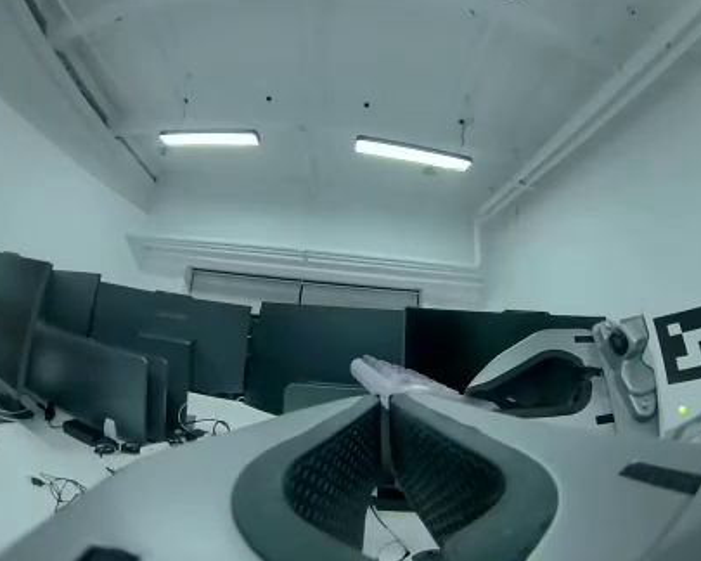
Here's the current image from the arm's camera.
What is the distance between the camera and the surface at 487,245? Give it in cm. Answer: around 365.8 cm
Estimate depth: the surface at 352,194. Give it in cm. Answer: around 373.1 cm
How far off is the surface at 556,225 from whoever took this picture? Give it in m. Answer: around 2.269 m
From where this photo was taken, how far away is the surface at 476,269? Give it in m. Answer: around 3.289 m
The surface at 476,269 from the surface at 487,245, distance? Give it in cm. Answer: around 66.2 cm
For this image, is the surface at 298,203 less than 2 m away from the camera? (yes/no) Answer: no
